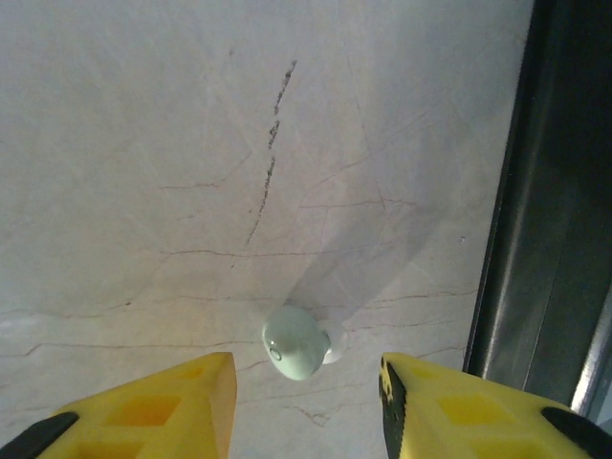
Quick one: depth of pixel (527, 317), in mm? ~130 mm
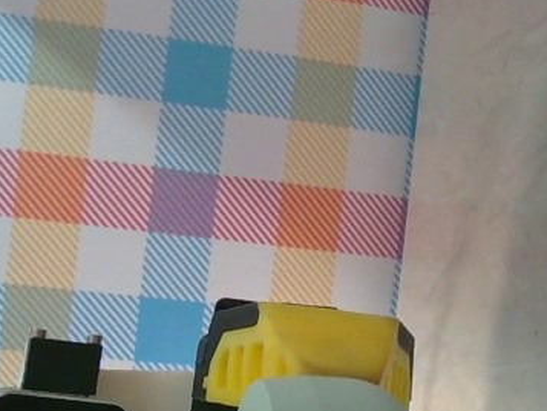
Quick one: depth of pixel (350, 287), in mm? ~843 mm
